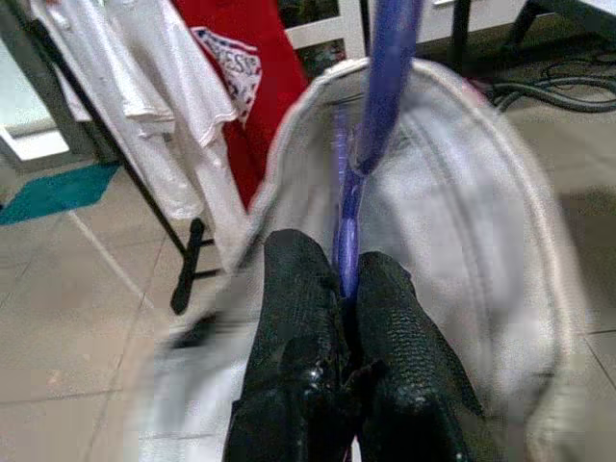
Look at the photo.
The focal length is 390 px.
Q: What's the depth of the spot at pixel column 377, row 316 in this frame in cm? A rough figure will do. Answer in JSON.
A: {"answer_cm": 7}
Q: Report the depth value at the spot at pixel column 192, row 240. Measure in cm. A rough figure will do. Answer in JSON.
A: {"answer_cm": 122}
Q: In terms of distance to the camera, which is greater: the spot at pixel column 392, row 116 or the spot at pixel column 478, row 269? Answer in JSON.
A: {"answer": "spot at pixel column 478, row 269"}
Q: Could you check if the spot at pixel column 301, row 103 is closer to the camera than 5 cm? Answer in JSON.
A: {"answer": false}
Q: Under 20 cm from the camera, the spot at pixel column 523, row 295? Answer in JSON.
A: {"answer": true}
